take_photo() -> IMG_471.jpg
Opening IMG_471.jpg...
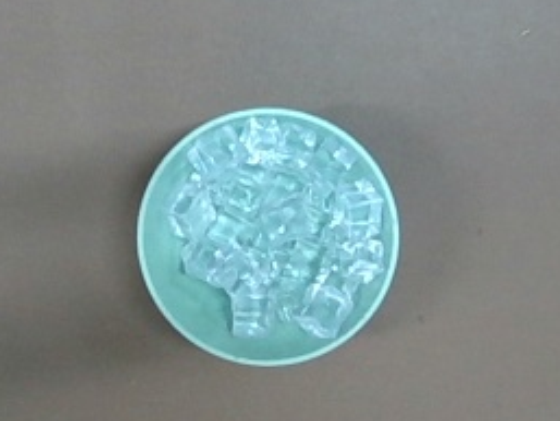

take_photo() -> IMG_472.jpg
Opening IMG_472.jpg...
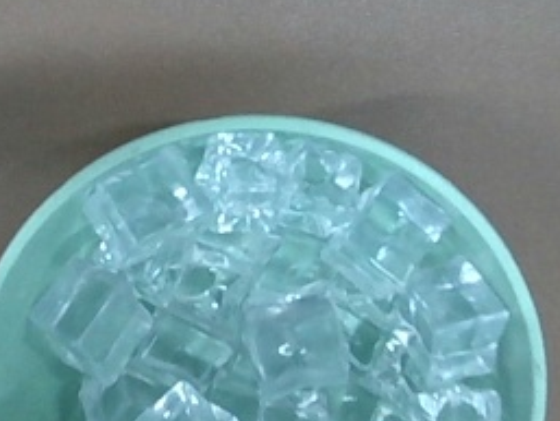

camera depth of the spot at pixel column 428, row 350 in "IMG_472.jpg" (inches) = 8.0
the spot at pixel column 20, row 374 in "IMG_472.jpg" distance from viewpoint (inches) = 8.2
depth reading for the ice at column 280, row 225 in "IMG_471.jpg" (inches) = 17.6
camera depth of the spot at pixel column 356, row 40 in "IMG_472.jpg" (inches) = 8.9
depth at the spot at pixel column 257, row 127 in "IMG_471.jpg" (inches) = 17.0
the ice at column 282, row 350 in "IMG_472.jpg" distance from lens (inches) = 8.3
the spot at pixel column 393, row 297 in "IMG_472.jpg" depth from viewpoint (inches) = 8.0
